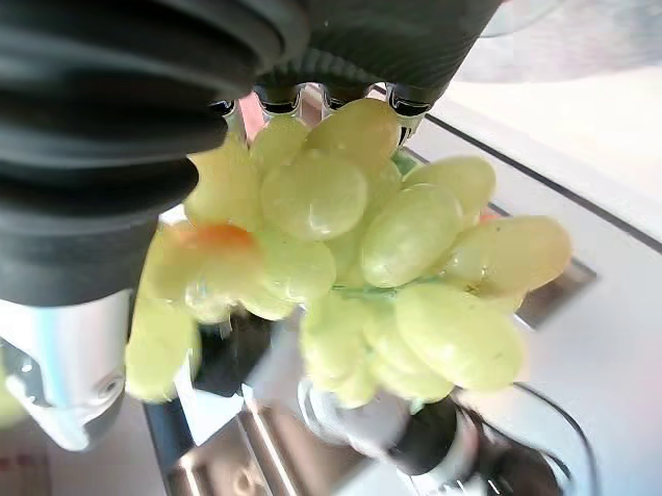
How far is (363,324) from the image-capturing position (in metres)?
0.131

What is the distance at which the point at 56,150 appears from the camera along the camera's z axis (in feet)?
0.121

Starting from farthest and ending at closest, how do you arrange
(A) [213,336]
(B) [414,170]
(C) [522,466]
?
(C) [522,466] → (A) [213,336] → (B) [414,170]

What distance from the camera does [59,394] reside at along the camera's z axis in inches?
3.04

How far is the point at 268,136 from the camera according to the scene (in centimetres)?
11.8

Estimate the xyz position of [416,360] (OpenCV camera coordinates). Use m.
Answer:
(0.027, 0.036, 0.104)

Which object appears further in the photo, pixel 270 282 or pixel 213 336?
pixel 213 336

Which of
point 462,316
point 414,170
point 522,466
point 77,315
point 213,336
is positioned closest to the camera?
point 77,315

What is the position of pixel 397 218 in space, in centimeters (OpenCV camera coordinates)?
(2.0, -0.8, 10.0)

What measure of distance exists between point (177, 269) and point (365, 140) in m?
0.065

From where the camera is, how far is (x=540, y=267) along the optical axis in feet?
0.298

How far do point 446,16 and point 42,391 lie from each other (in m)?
0.129

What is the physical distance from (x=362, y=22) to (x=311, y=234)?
0.056 m

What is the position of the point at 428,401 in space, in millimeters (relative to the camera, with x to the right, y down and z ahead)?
(68, 107, 226)

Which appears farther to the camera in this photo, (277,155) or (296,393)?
(296,393)

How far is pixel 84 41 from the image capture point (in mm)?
40

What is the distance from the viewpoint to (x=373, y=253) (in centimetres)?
9.8

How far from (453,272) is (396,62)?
0.059 metres

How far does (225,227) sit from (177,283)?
22mm

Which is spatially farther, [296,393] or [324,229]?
[296,393]

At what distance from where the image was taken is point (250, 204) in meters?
0.108

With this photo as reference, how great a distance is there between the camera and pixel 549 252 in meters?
0.089

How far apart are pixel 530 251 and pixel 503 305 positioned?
0.74 inches
